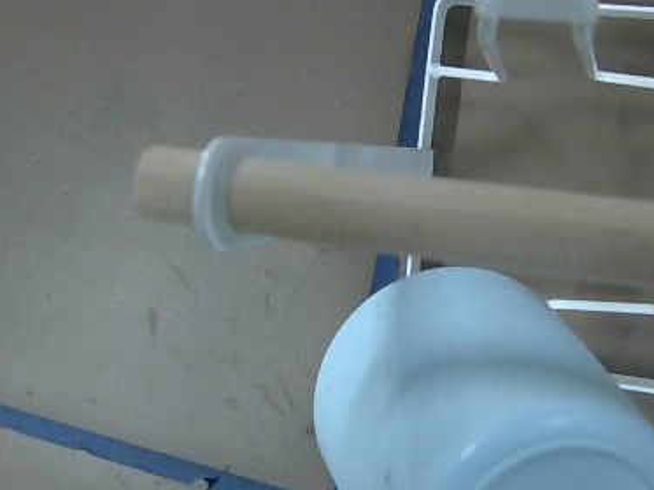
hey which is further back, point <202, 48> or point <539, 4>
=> point <202, 48>
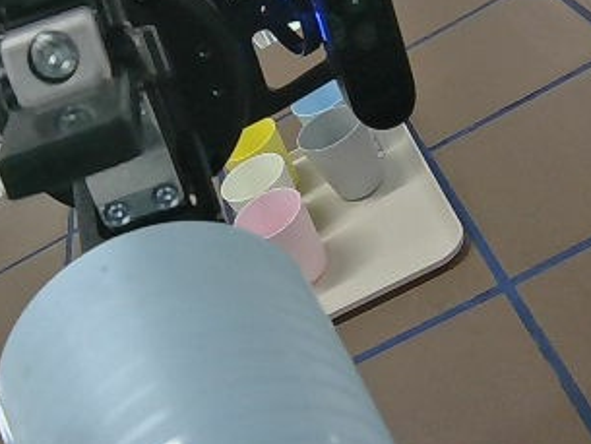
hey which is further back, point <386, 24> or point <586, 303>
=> point <586, 303>
